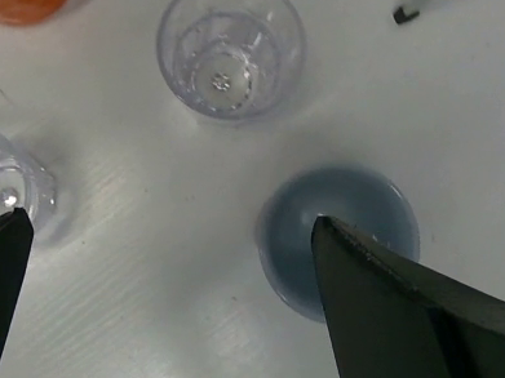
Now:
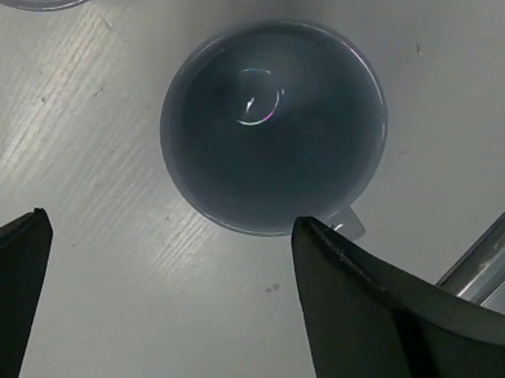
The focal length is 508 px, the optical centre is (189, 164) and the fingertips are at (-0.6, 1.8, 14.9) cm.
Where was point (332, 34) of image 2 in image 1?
[383, 179]
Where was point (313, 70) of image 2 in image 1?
[363, 204]
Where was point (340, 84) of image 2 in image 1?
[381, 217]
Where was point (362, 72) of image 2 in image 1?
[399, 203]
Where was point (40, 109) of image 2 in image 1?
[141, 196]
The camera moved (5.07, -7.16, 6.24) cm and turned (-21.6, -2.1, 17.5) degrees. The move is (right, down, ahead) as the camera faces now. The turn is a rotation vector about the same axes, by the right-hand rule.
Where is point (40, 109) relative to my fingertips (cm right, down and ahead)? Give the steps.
Match in image 1: (141, 196)
Lens distortion: small
Without the rotation = (141, 196) rotated by (21.6, 2.1, -17.5) degrees = (140, 13)
Disparity in x = 140 - 40 = 100 px
Pixels from centre = 140 - 189 = -49 px
Depth = (focal length · move right - pixels from centre · move ahead) / disparity = (508 · 5.07 - (-49) · 6.24) / 100 = (2575.56 - (-305.76)) / 100 = 2881.32 / 100 = 28.8 cm
Right of the camera = (x - centre x) · depth / focal length = (40 - 189) · 28.8 / 508 = -8.4 cm
Down from the camera = (y - centre y) · depth / focal length = (109 - 164) · 28.8 / 508 = -3.1 cm
From the fingertips = (right, down, depth) - fingertips = (-8.4, -3.1, 28.8) - (-0.6, 1.8, 14.9) = (-7.8, -4.9, 13.9) cm
Would closing now pinch that exact spot? no
